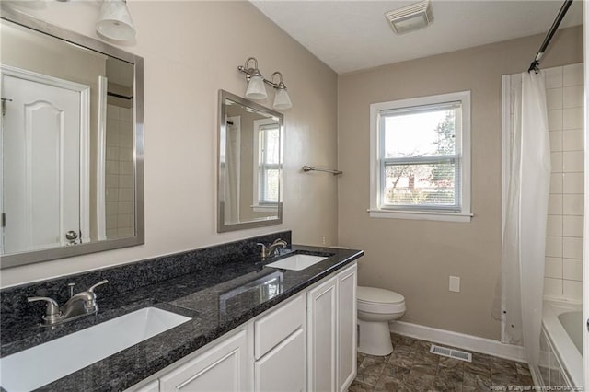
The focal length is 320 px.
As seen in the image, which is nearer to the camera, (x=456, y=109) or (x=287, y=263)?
(x=287, y=263)

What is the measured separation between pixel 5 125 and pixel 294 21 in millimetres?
1814

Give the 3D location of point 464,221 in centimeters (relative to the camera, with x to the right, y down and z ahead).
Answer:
(139, 21, 262)

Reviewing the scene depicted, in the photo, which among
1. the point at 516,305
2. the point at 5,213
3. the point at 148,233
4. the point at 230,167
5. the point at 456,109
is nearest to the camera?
the point at 5,213

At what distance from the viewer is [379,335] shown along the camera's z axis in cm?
249

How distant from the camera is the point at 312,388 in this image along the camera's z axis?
1.55m

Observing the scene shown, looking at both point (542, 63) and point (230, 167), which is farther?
point (542, 63)

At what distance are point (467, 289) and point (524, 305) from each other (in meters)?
0.52

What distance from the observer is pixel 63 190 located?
1.11 m

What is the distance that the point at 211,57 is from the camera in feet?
5.62

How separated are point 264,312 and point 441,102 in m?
2.37

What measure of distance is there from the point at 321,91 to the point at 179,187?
1790 millimetres

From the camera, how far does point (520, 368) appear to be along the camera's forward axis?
2309 millimetres

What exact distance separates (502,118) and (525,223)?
0.84 metres

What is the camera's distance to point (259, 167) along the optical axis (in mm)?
2129

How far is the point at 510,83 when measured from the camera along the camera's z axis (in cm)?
242

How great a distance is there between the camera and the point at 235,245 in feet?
6.03

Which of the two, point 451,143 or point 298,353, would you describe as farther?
point 451,143

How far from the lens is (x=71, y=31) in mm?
1122

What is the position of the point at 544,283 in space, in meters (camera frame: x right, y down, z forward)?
(1.75, 0.62, 2.24)

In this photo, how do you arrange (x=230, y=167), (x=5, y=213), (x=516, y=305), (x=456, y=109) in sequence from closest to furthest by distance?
(x=5, y=213) < (x=230, y=167) < (x=516, y=305) < (x=456, y=109)

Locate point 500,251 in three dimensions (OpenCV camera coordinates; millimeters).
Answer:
(1604, 434, 2492)

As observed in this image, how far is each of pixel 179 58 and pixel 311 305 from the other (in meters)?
1.34
